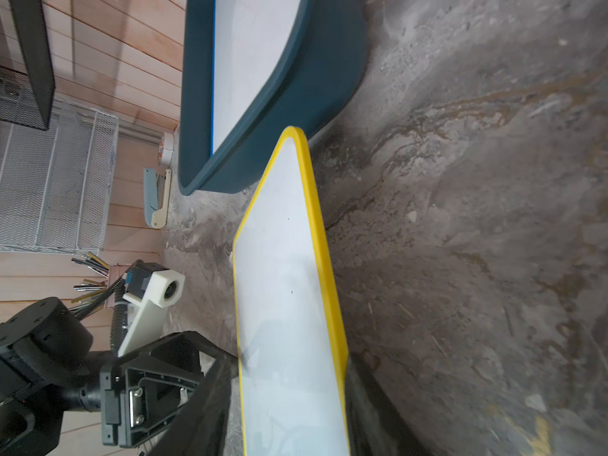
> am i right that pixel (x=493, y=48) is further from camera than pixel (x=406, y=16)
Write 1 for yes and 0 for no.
0
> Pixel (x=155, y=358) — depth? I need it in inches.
9.3 inches
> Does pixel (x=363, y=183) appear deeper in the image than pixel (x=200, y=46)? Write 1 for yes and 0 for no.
0
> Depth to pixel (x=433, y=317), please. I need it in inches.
5.4 inches
